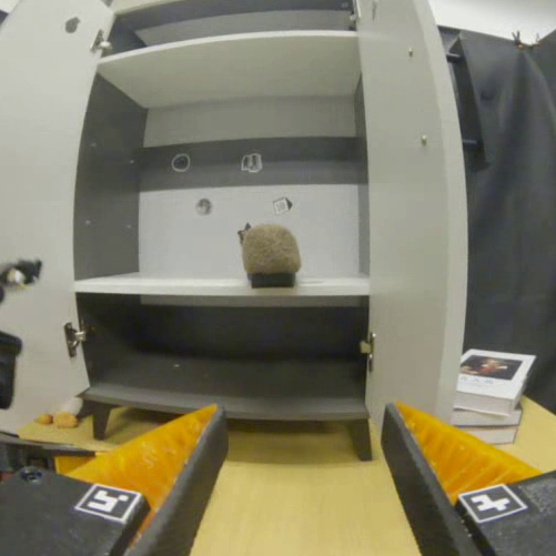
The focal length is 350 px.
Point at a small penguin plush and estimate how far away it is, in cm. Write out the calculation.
Location: (268, 239)
Opposite edges: (242, 255), (300, 255)
Span in pixels = 300 - 242 = 58 px
True span ~ 7.0 cm
Distance = focal length * true span / span in pixels = 350 * 7.0 / 58 = 42.2 cm
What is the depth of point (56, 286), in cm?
43.9
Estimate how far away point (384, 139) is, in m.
0.36
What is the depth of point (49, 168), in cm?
40.2
